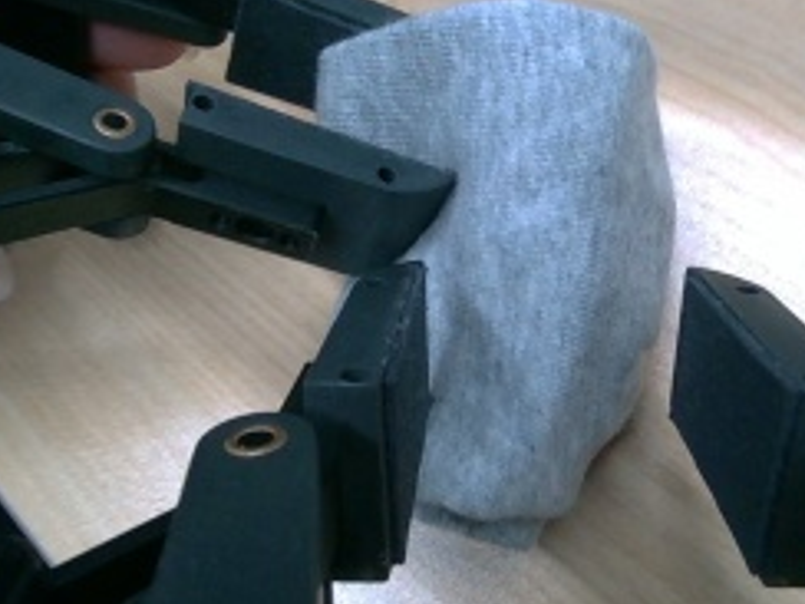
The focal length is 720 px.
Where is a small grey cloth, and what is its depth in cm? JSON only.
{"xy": [496, 87], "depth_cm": 10.3}
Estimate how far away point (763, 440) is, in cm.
7.2
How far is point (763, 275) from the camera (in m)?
0.13
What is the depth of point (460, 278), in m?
0.10
